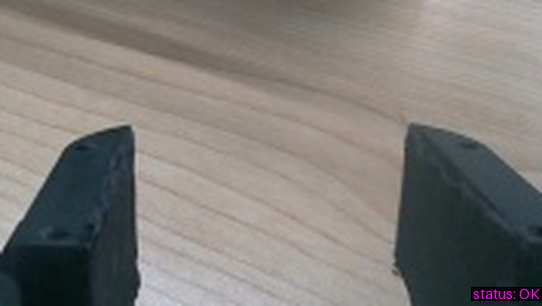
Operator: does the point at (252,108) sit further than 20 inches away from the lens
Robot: No
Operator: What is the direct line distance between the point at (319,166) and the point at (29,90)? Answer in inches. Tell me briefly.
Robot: Best guess: 3.8 inches.
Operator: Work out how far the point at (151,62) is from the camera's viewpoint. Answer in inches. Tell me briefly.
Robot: About 8.3 inches from the camera.
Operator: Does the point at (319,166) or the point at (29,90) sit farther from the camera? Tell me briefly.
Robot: I'd go with the point at (29,90).
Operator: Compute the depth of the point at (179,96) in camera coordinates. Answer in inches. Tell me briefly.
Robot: Close to 7.9 inches.
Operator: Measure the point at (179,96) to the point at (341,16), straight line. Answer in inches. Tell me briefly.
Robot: The distance is about 2.4 inches.
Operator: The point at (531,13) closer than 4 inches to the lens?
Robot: No
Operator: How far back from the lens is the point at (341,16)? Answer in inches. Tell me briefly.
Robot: 8.7 inches.
